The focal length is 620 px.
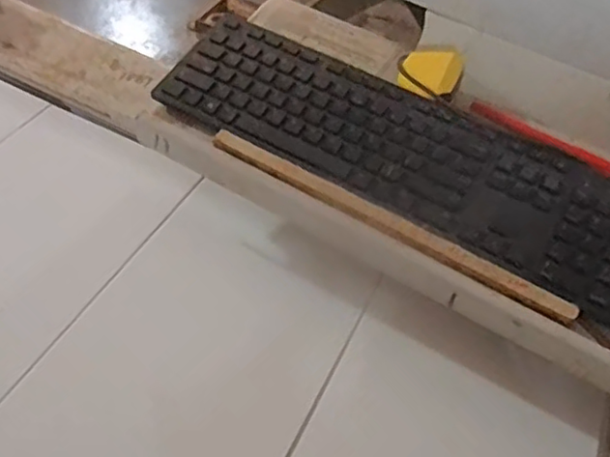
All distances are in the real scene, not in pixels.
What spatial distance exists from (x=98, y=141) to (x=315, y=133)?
246 millimetres

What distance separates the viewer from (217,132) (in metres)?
0.543

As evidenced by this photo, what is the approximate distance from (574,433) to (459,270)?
6.36 inches

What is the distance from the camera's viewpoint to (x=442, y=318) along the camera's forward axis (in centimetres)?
56.4

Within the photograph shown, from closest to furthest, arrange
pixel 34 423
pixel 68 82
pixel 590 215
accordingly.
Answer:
pixel 34 423
pixel 590 215
pixel 68 82

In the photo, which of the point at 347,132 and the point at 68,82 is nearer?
the point at 347,132

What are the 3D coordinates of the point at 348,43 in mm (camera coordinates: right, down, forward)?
(43, -190, 640)

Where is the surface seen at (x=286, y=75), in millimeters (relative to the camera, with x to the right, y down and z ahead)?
(-18, -142, 574)

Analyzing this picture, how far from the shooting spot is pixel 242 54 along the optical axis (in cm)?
58.3

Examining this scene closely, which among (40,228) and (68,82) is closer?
(40,228)

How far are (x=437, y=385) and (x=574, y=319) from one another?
0.127 meters

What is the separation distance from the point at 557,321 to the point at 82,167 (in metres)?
0.453

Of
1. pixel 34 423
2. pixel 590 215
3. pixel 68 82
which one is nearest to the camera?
pixel 34 423

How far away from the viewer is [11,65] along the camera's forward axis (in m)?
0.694

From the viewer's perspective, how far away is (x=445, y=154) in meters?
0.535

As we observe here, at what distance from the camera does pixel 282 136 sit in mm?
540

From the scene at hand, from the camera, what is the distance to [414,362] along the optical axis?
21.62 inches

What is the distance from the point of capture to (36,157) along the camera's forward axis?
622 mm

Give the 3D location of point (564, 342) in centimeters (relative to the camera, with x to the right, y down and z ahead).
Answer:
(19.0, 8.4, 47.8)

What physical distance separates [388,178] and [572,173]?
15.2cm

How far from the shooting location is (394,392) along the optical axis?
535mm

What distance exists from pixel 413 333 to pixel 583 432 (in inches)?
5.86
